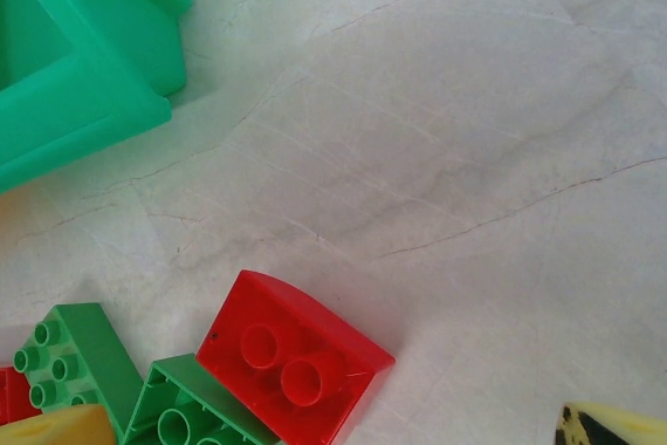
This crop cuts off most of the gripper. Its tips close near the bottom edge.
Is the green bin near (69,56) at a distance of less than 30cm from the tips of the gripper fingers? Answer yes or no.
Yes.
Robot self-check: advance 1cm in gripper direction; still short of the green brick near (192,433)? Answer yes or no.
Yes.
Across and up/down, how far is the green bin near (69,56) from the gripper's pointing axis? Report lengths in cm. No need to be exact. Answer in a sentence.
It's 8cm left and 7cm up.
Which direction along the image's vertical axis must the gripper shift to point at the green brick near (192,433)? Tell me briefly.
Needs to go down.
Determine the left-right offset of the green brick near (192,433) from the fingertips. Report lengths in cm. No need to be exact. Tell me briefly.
4cm left, approximately.
